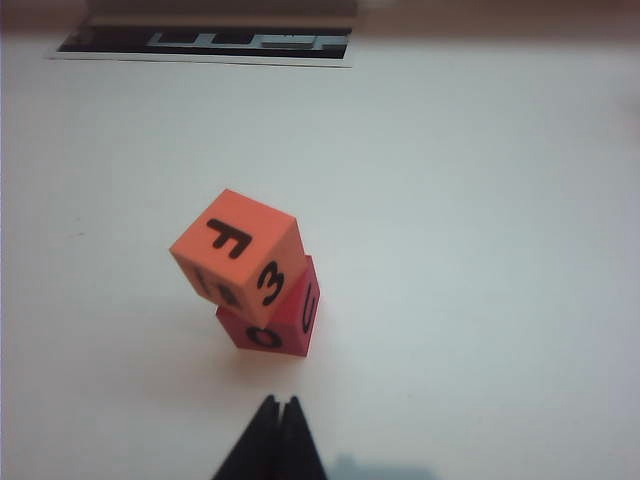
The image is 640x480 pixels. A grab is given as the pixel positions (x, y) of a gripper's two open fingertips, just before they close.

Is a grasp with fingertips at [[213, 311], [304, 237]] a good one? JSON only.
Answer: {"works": true}

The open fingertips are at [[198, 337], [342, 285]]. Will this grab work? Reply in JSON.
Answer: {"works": false, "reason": "slips"}

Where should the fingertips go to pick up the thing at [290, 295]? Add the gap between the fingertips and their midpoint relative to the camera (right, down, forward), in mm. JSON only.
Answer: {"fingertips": [[179, 295], [313, 245]], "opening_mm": 83, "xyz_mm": [-46, 18, 267]}

